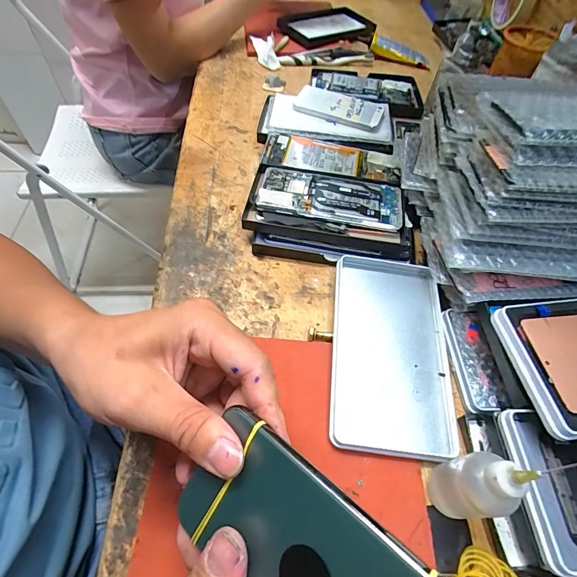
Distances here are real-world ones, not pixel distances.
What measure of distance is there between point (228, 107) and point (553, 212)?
0.447 metres

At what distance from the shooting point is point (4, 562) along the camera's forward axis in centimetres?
24.8

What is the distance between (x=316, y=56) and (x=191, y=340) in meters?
0.619

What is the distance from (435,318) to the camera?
0.351 m

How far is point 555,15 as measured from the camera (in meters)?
0.534

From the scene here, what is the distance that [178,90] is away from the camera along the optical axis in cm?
69.7

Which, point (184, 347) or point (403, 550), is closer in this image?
point (403, 550)

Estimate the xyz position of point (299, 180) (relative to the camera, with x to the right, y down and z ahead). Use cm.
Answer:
(1.3, -12.5, 41.0)

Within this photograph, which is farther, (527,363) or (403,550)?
(527,363)

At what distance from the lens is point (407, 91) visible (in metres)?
0.566

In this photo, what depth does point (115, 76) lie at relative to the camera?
0.646m

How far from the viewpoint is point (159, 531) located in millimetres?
242

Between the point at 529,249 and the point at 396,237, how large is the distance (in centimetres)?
12.0

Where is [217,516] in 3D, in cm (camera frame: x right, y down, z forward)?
(-3.5, 11.2, 17.4)

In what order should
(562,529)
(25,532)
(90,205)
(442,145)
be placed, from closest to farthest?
(562,529)
(25,532)
(442,145)
(90,205)

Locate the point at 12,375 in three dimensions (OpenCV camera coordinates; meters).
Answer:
(-0.235, 0.074, 0.302)

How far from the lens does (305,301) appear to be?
361 millimetres

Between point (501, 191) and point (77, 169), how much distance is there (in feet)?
3.035

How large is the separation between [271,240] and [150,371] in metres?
0.230

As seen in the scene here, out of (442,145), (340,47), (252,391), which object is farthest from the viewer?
(340,47)

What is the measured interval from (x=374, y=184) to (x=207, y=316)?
297 mm

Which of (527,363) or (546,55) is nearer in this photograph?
(527,363)

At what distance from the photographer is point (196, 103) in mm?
530
